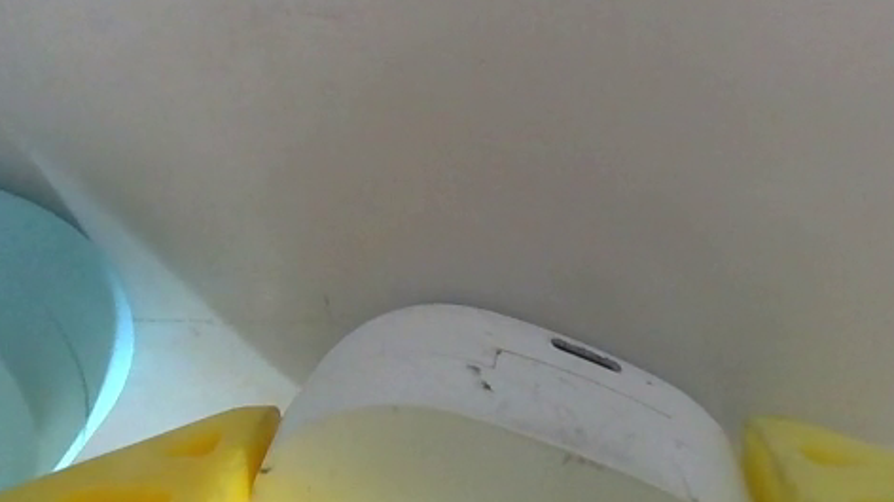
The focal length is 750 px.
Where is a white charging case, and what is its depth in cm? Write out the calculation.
Position in the image: (478, 476)
Edges: (264, 473), (737, 473)
Span in the image = 737 - 264 = 473 px
Physical span: about 5.1 cm
Distance from the camera = focal length * physical span / span in the image = 750 * 5.1 / 473 = 8.1 cm
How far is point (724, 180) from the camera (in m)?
0.084
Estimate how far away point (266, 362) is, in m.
0.103
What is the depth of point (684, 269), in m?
0.089
